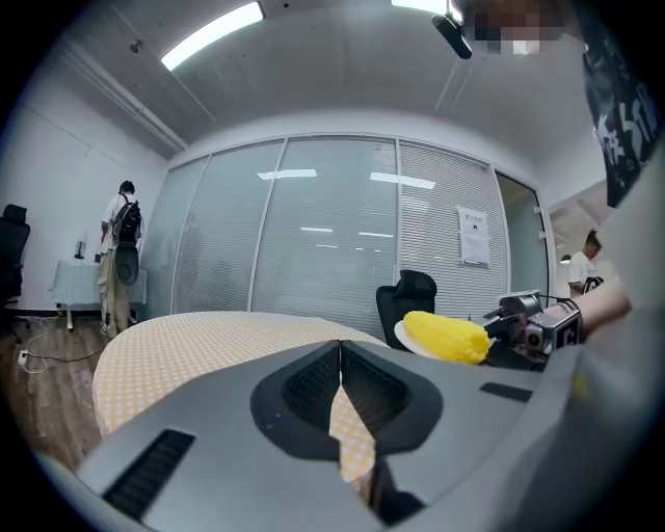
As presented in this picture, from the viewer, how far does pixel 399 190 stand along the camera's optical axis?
3.772 ft

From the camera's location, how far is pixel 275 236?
119.1 cm

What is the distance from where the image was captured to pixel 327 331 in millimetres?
739

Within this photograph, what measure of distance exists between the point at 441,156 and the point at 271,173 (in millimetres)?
1638

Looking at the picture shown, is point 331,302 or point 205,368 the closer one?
point 205,368

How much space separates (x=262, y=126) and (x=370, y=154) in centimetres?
135.9

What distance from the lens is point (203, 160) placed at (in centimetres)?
144.2

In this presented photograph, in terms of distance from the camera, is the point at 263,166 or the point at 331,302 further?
the point at 263,166

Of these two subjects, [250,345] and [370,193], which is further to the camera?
[370,193]

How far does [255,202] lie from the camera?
4.111 feet

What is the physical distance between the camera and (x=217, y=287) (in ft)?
3.865

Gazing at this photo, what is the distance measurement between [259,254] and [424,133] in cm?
199.5

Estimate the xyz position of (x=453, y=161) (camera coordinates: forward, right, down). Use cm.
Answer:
(115.5, 116.2, -102.2)

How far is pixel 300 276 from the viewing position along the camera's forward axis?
1133 millimetres

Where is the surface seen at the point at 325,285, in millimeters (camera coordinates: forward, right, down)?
(1109, -67, 142)

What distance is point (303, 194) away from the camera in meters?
1.219

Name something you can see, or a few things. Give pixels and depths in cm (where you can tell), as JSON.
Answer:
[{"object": "corn", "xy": [445, 336], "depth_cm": 14.3}, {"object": "person", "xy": [109, 281]}]

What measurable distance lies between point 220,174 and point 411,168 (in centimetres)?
194.9
